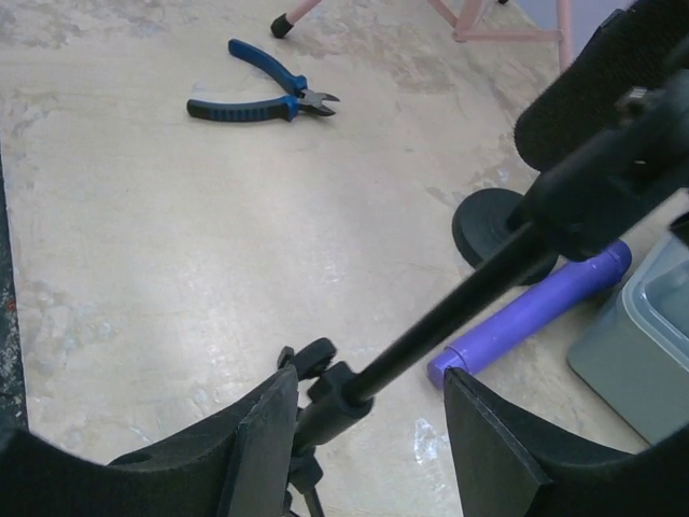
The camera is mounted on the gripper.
1. how far away is the spot at pixel (97,362) from the camera in this shot
I need it in cm. Just the number.
34.2
2. Which would the camera see as farther away: the spot at pixel (424,71) or the spot at pixel (519,374)?
spot at pixel (424,71)
3. how far away is the spot at pixel (479,428) from the camera in this shot
I need it in cm. Just the number.
9.0
4. Is the camera more than 82 centimeters away from the spot at pixel (381,447)?
no
5. Estimate how far from the lens the spot at pixel (596,333) is. I need it in cm. Just the number.
34.5
6. Need depth of the spot at pixel (48,212) from the camera. I need it in cm. Just the number.
40.1
7. Please give distance of the spot at pixel (424,71) from the spot at pixel (596,333). I need it in cm. Just the number.
39.5
8. What distance separates the spot at pixel (48,212) from the spot at pixel (479,428)? I need it in cm. Just the number.
41.8
